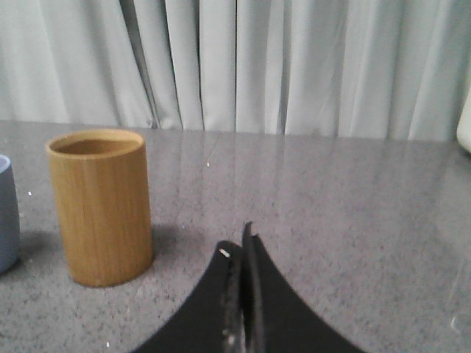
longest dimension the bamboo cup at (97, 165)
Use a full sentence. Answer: The object referred to as the bamboo cup at (97, 165) is roughly 14.6cm long.
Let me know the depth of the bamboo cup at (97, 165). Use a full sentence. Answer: The z-distance from the camera to the bamboo cup at (97, 165) is 28.7cm.
